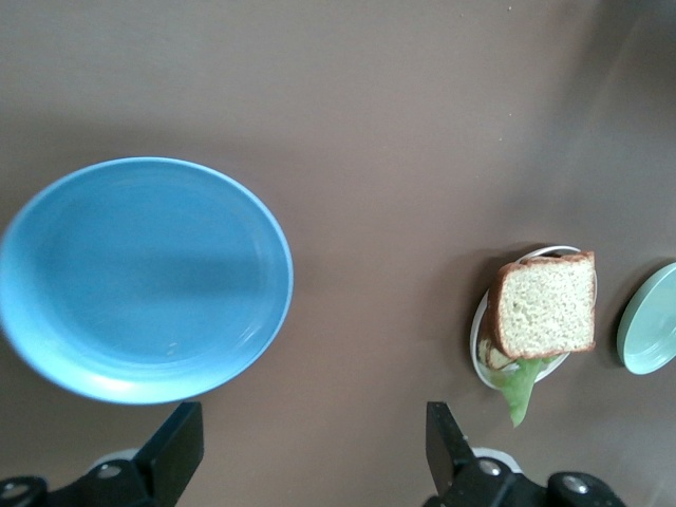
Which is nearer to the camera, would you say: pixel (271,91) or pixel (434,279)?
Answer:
Pixel (271,91) is closest.
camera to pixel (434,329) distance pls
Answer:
About 46.4 centimetres from the camera.
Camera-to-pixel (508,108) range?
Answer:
It's about 39.6 centimetres away.
